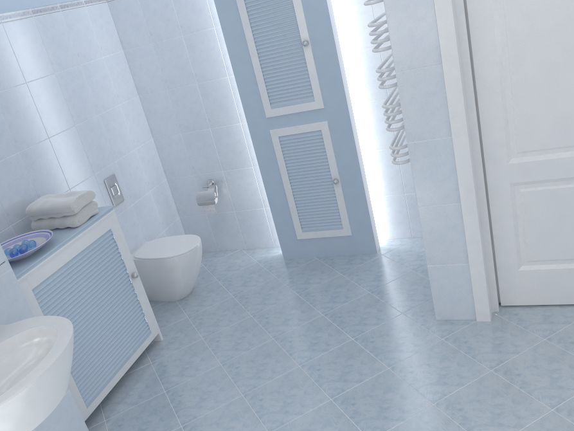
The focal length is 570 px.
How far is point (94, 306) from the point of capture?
3015 millimetres

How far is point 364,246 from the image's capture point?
3937mm

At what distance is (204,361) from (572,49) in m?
2.39

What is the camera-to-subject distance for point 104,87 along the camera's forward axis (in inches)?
152

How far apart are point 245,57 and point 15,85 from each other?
136cm

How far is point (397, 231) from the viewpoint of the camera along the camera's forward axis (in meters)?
4.03

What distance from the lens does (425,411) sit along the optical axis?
8.14ft

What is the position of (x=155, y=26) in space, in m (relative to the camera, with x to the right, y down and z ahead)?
(-0.91, -1.31, 3.94)

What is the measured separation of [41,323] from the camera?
2236 millimetres

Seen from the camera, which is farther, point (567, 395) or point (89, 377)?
point (89, 377)

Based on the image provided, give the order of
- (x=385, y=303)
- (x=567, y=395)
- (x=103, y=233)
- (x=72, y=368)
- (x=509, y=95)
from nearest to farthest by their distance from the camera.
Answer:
(x=567, y=395) < (x=509, y=95) < (x=72, y=368) < (x=103, y=233) < (x=385, y=303)

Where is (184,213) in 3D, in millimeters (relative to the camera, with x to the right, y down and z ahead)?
(-826, -13, 4559)

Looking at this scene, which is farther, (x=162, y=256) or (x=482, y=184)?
(x=162, y=256)

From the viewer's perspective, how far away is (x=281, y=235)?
13.5 feet

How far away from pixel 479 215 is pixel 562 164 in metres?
0.43

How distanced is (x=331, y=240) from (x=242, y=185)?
81 cm

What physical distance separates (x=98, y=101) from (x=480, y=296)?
2.68m

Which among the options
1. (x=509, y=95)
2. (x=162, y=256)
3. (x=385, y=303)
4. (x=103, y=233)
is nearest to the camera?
(x=509, y=95)

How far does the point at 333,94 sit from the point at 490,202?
4.03 feet

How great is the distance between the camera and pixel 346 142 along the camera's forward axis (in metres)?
3.66

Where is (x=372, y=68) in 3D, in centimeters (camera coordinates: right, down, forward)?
(54, -92, 360)

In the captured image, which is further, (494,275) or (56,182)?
(56,182)

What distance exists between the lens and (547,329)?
280cm
